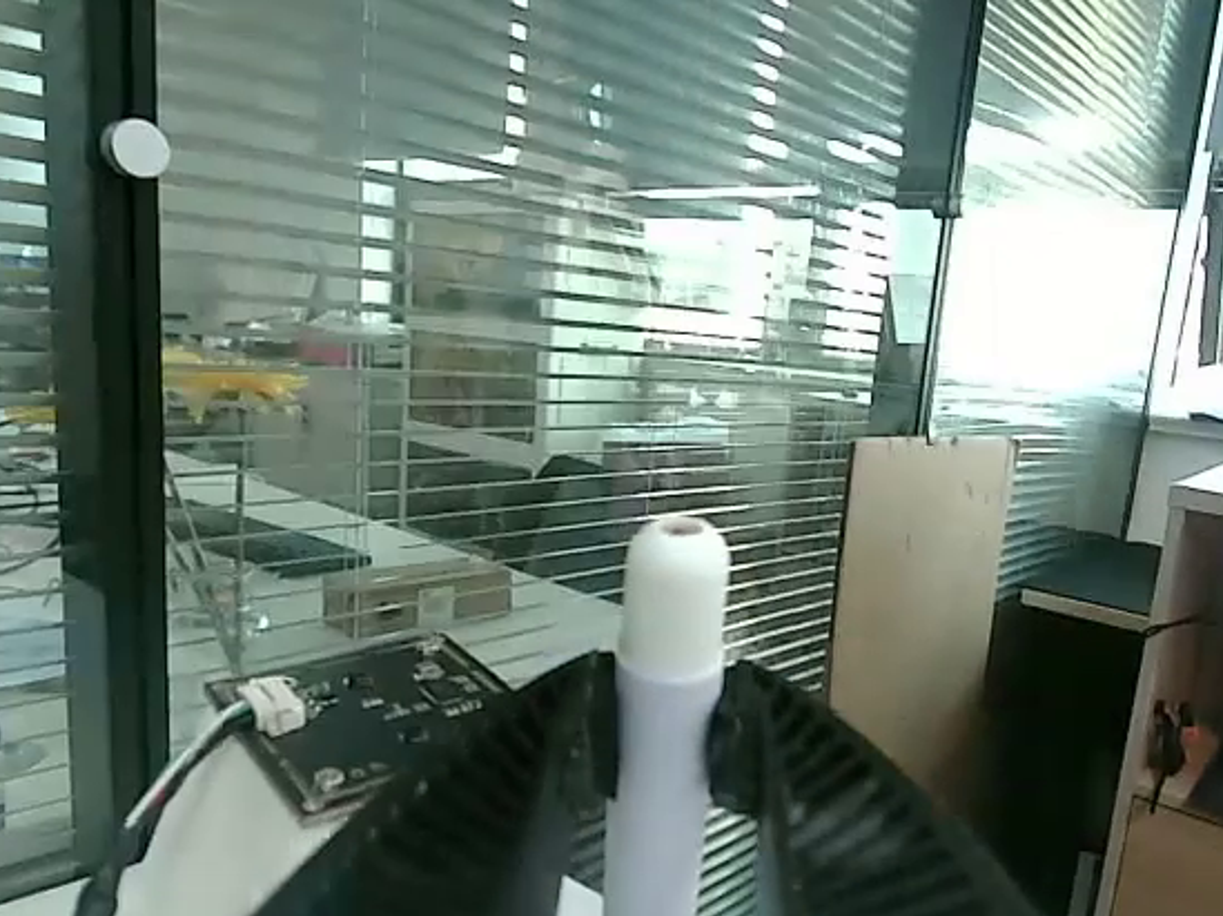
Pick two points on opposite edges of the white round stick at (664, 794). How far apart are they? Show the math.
Actual size ~ 1.2 cm
Endpoints: (618, 791), (707, 797)
Size in the image = sqrt((707 - 618)**2 + (797 - 791)**2) = 89 px
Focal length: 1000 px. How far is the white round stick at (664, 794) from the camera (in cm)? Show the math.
Distance = focal length * actual size / size in the image = 1000 * 1.2 / 89 = 13.5 cm
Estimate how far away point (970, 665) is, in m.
1.661
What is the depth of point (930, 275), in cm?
136.5
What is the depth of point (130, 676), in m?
0.658
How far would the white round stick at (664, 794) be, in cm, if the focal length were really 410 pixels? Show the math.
Distance = focal length * actual size / size in the image = 410 * 1.2 / 89 = 5.5 cm
